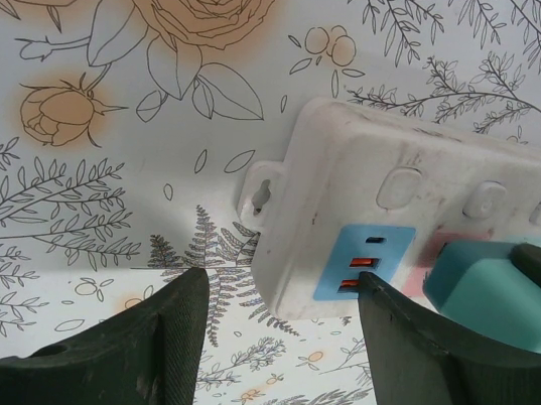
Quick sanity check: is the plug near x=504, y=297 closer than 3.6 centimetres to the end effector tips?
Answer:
No.
